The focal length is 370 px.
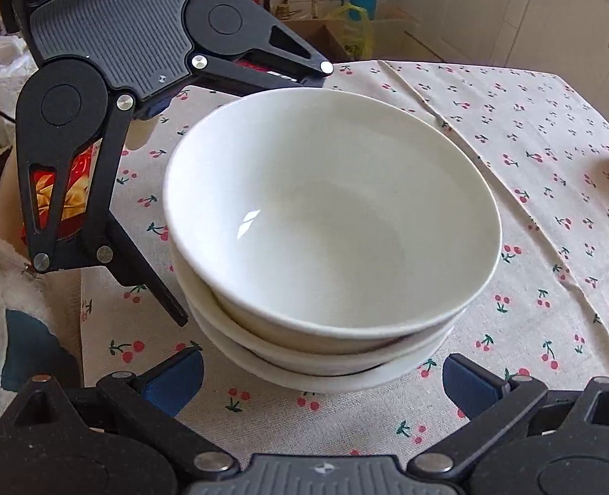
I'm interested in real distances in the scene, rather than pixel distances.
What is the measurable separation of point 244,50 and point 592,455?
193 millimetres

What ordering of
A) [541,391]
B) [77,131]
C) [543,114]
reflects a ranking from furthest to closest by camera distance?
[543,114] > [77,131] > [541,391]

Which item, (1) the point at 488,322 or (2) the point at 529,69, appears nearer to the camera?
(1) the point at 488,322

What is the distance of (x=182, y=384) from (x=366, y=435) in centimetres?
8.6

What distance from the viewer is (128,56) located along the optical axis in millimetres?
132

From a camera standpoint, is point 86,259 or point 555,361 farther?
point 555,361

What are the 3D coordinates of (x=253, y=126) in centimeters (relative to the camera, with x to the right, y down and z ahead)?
(-2.0, -4.7, 13.9)

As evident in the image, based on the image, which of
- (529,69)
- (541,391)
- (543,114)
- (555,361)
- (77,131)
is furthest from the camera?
(529,69)

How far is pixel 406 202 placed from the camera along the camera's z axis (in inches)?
5.80

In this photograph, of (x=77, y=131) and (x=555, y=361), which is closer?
(x=77, y=131)

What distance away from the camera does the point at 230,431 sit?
0.491ft

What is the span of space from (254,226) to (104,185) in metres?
0.065

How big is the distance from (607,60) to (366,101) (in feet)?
3.572

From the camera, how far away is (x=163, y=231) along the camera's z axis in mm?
214

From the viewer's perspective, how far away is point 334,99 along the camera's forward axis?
0.147 meters

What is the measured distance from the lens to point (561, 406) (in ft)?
0.230

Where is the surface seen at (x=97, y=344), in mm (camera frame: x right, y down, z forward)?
(-108, 49, 169)

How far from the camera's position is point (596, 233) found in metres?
0.239

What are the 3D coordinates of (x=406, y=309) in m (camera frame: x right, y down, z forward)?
(0.035, 0.021, 0.125)

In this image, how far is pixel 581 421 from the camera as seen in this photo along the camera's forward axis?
0.185ft

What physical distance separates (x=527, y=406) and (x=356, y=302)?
7.9 cm

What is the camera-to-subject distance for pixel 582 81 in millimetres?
802

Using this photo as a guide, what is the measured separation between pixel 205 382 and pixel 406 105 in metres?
0.273
